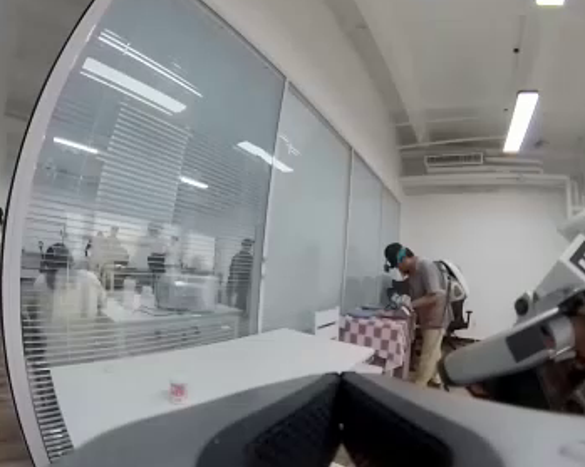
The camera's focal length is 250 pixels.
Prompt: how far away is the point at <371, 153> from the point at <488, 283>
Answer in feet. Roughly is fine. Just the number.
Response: 9

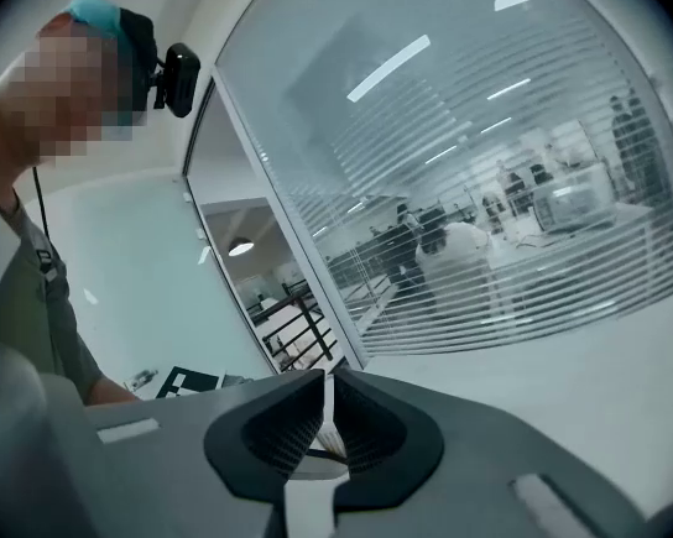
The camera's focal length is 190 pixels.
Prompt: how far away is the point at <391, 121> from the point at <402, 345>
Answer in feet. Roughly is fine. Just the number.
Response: 2

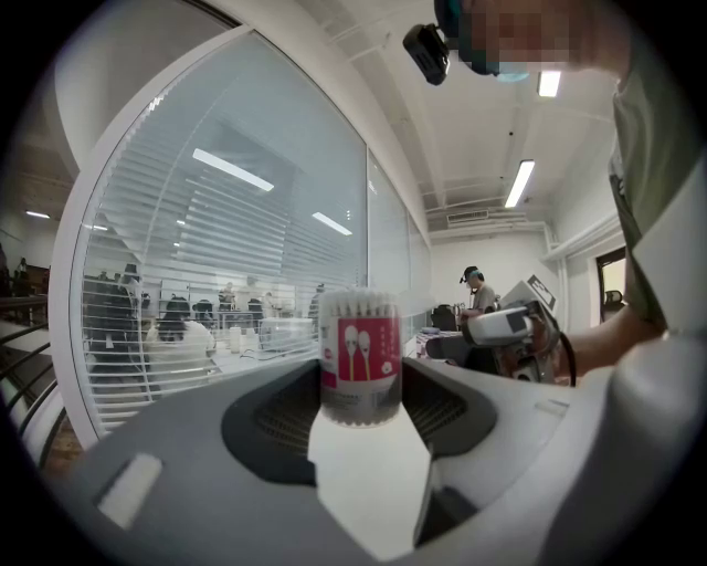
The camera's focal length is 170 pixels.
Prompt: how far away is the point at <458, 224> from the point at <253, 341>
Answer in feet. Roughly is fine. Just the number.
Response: 14

